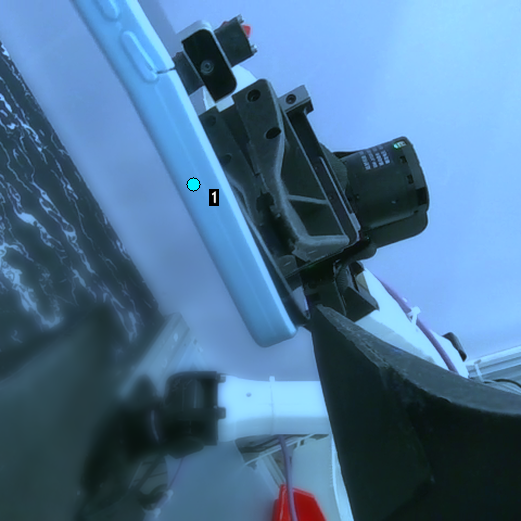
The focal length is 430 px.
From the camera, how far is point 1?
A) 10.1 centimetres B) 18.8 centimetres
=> A) 10.1 centimetres
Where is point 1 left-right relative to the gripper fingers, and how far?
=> Left 0.4 centimetres
